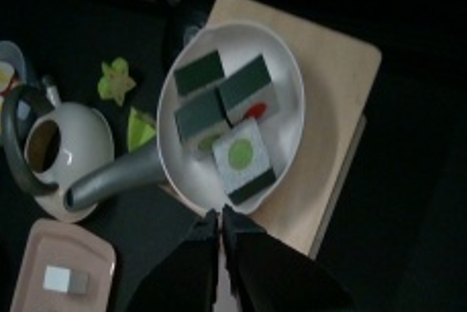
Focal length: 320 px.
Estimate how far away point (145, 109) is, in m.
0.450
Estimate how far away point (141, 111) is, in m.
0.420
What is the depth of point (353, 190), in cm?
34.1
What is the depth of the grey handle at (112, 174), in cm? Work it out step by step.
Actual size ≈ 8.0 cm
Edge pixels: (68, 190), (157, 160)
Size in the image = sqrt((157 - 68)^2 + (190 - 160)^2) = 94 px
Distance from the camera = focal length * actual size / size in the image = 320 * 8.0 / 94 = 27.2 cm
